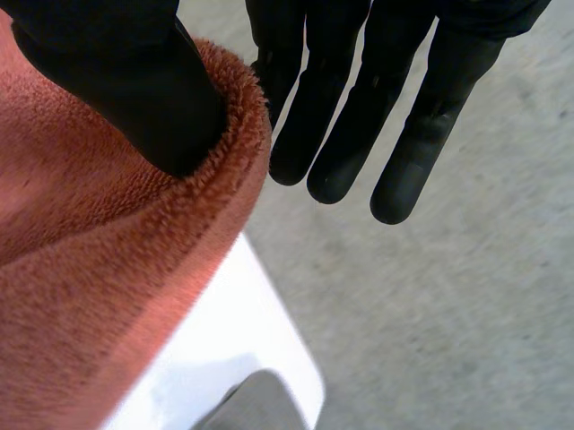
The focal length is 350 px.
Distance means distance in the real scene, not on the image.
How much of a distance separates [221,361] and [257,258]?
285 mm

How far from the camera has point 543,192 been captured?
57.8 cm

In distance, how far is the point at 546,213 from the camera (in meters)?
0.581

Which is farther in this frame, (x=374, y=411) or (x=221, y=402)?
(x=374, y=411)

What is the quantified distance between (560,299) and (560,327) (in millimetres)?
49

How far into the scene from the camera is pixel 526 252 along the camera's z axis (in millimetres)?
596

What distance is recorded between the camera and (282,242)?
0.734 metres

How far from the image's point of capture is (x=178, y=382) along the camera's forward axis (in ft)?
1.362

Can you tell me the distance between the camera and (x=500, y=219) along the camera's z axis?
1.977 feet

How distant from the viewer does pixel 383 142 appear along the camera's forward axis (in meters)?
0.648

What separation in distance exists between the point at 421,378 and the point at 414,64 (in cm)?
58.5

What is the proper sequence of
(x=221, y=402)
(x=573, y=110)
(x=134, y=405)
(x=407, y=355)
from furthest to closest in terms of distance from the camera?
1. (x=407, y=355)
2. (x=573, y=110)
3. (x=221, y=402)
4. (x=134, y=405)

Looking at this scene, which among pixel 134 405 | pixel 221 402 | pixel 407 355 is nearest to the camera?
pixel 134 405

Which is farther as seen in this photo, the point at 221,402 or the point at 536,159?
the point at 536,159

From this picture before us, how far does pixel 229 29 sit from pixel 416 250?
0.572 metres

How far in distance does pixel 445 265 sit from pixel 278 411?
1.285 feet

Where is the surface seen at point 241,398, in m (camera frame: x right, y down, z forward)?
(-0.051, 0.224, 0.422)

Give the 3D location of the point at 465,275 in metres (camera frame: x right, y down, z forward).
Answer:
(0.325, 0.114, 0.631)

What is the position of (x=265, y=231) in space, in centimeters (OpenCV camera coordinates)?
(-4.0, 4.1, 74.4)

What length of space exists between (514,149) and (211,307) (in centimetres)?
55.6

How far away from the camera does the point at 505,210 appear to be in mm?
599

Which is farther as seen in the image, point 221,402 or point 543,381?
point 543,381

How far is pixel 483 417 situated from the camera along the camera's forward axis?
64.9 cm
